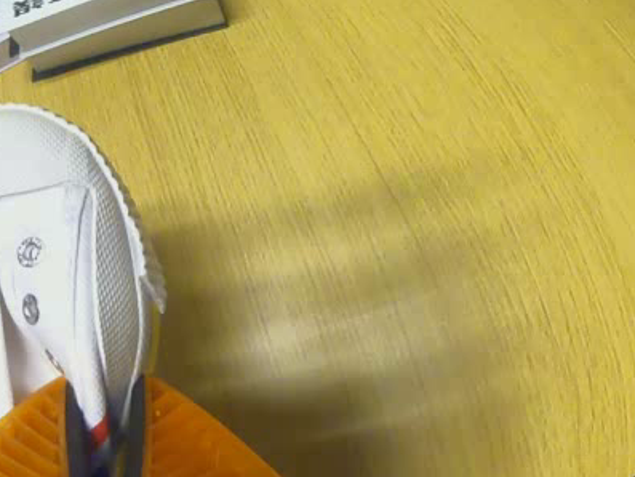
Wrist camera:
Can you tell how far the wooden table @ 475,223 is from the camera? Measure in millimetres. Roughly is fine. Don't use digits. three hundred eight millimetres
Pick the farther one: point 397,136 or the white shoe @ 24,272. point 397,136
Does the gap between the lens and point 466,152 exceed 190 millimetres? yes
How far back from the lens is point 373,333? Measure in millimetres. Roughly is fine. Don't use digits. two hundred ninety-three millimetres
